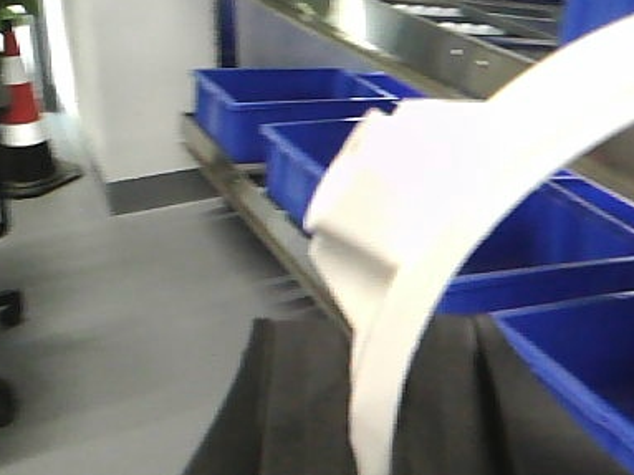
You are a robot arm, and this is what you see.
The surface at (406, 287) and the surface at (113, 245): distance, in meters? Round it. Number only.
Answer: 2.5
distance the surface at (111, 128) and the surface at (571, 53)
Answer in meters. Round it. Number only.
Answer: 2.5
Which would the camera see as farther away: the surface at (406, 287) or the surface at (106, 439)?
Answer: surface at (106, 439)
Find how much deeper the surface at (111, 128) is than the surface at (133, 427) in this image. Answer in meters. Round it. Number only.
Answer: 0.6
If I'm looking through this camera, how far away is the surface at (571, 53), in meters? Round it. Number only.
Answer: 0.1
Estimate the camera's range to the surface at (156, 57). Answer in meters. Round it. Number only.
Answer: 2.4
